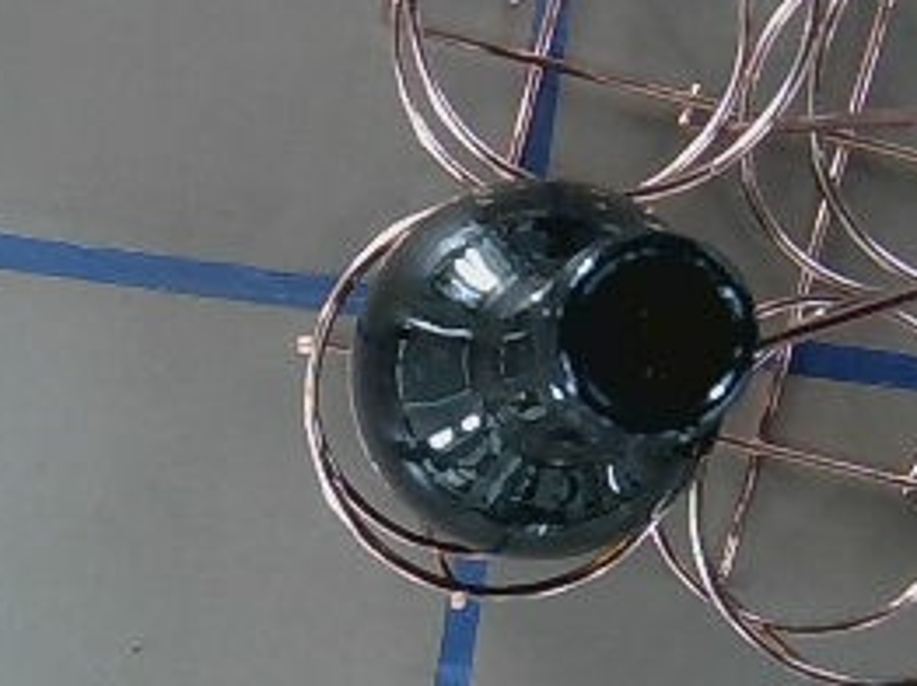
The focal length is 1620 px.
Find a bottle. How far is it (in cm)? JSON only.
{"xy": [558, 351], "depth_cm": 20.7}
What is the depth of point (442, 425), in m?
0.291
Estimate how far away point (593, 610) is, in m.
0.470
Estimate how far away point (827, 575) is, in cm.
46.6
